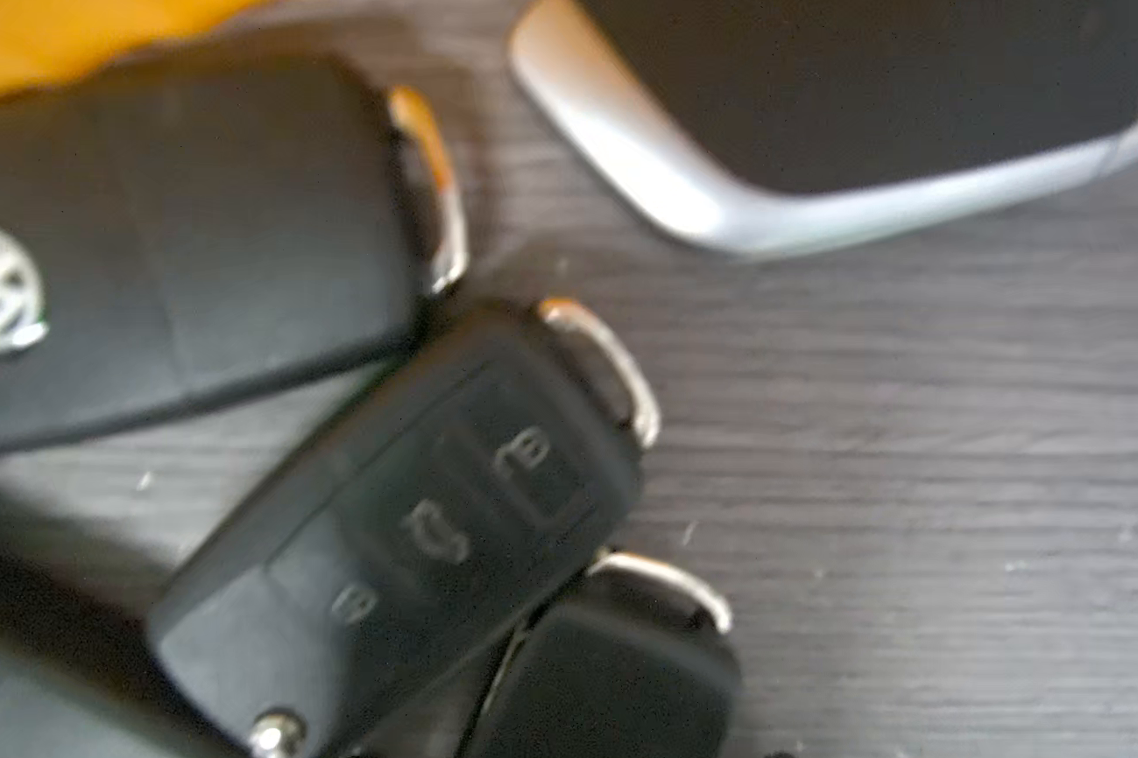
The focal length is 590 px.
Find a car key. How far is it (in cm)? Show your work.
Pixel: (457, 494)
Opposite edges: (206, 715), (623, 348)
Size in pixels = √((623 − 206)² + (715 − 348)²) = 555 px
Actual size ≈ 6.8 cm
Distance = focal length × actual size / size in pixels = 590 × 6.8 / 555 = 7.2 cm
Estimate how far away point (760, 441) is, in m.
0.085
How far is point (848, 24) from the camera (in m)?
0.064
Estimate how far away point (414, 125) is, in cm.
7.0
